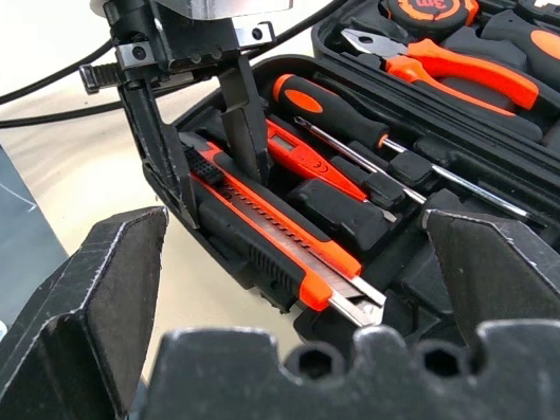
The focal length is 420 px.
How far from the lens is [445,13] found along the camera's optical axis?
30.3 cm

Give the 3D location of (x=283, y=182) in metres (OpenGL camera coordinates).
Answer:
(0.002, 0.016, -0.245)

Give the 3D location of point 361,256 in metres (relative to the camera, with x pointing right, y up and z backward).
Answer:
(0.040, -0.023, -0.210)

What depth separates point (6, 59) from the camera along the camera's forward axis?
369 millimetres

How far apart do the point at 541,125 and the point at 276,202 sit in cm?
16.5

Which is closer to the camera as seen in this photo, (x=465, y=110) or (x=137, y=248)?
(x=137, y=248)

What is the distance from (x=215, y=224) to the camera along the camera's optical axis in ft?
0.668

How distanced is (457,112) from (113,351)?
233mm

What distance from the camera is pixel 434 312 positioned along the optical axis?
187mm

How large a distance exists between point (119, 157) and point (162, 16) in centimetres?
13.2

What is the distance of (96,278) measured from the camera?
0.063 metres

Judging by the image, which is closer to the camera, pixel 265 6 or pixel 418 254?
pixel 265 6

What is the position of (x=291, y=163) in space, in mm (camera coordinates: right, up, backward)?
(7, 27, -241)

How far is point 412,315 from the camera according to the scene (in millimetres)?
191

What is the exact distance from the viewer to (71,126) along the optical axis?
1.011 ft

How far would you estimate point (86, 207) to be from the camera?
26.2 centimetres

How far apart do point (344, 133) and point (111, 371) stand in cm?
21.4

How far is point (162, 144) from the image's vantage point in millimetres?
200

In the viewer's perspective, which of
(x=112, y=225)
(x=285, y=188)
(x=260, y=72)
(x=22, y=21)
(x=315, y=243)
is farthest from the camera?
(x=22, y=21)

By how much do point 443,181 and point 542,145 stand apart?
5.8 centimetres

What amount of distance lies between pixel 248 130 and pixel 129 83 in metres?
0.061

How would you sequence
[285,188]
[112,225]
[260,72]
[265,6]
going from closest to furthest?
[112,225] → [265,6] → [285,188] → [260,72]

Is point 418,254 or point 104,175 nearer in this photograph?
point 418,254
